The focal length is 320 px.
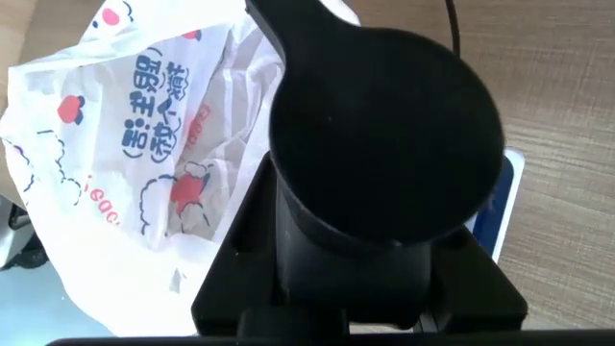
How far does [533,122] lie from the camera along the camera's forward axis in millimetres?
235

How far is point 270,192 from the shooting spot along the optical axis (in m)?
0.101

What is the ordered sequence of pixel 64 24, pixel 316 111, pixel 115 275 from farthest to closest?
pixel 64 24 → pixel 115 275 → pixel 316 111

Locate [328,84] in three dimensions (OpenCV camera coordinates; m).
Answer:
(0.004, -0.016, 0.058)

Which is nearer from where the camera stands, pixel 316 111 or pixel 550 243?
pixel 316 111

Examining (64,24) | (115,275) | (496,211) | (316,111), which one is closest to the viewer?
(316,111)

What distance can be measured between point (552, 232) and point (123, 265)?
33.3cm

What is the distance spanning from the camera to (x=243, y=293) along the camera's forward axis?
74mm

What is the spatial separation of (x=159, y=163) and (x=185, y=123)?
0.162 ft

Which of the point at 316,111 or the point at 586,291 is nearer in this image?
the point at 316,111

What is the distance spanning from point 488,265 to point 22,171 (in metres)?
0.324

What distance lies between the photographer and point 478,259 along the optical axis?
0.271ft

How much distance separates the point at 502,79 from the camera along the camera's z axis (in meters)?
0.249

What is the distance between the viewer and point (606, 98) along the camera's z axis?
8.80 inches

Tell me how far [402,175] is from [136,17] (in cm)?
30.9

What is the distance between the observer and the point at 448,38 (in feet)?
0.870

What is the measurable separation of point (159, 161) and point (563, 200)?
0.350 m

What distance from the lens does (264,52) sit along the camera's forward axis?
303mm

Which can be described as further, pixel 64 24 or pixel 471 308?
pixel 64 24

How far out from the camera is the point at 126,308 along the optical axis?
0.790 ft

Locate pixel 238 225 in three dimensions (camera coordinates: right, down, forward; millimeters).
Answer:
(-19, 15, 90)

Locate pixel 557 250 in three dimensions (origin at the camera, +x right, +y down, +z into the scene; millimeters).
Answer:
(176, 55, 217)

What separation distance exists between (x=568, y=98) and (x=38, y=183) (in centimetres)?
41.8
